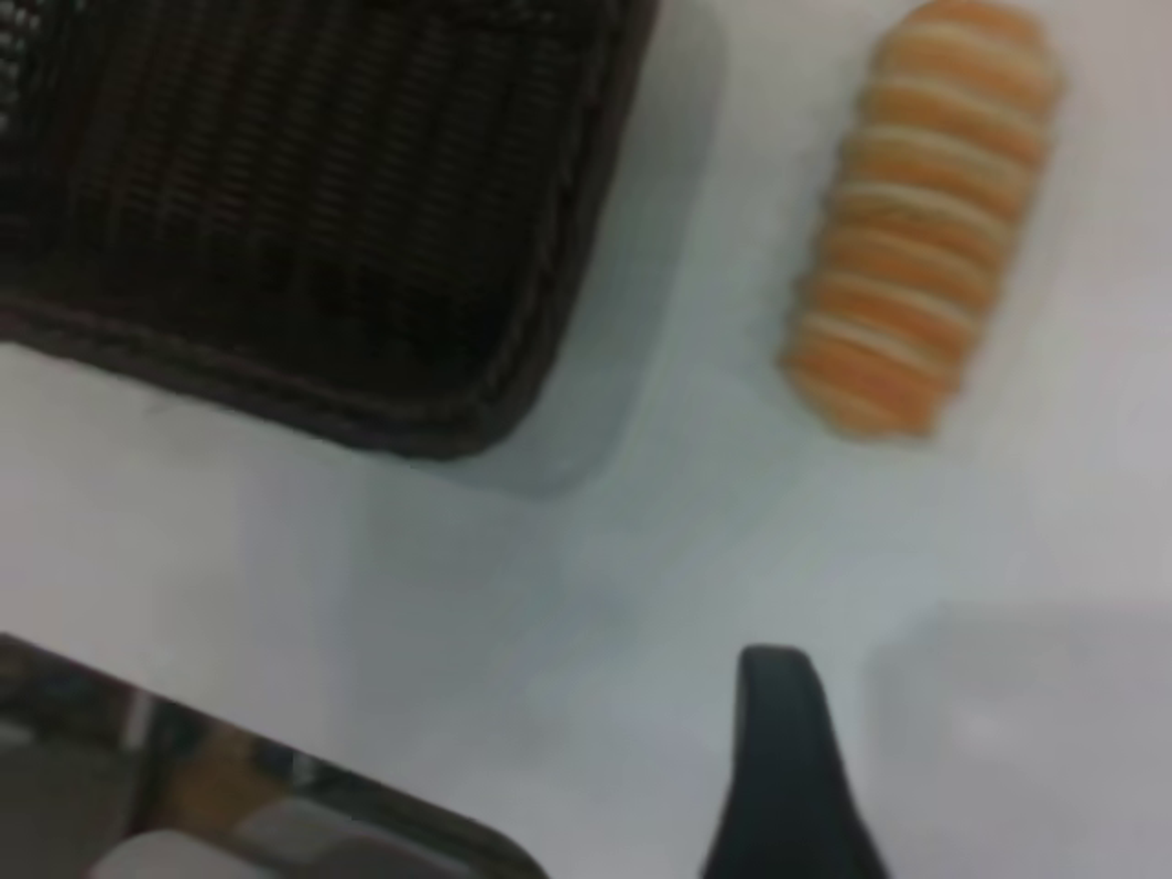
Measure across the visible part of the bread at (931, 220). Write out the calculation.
Real span ≈ 5.9 cm
Edges: (831, 186), (1013, 249)
Span in the image = sqrt((1013 - 831)^2 + (249 - 186)^2) = 193 px
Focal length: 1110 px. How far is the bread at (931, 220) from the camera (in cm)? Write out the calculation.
Depth = focal length * real span / span in the image = 1110 * 5.9 / 193 = 33.9 cm
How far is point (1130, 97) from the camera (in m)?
0.376
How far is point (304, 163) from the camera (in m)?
0.433
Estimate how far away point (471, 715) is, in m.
0.395
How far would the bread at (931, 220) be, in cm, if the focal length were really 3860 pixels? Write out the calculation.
Depth = focal length * real span / span in the image = 3860 * 5.9 / 193 = 118.0 cm
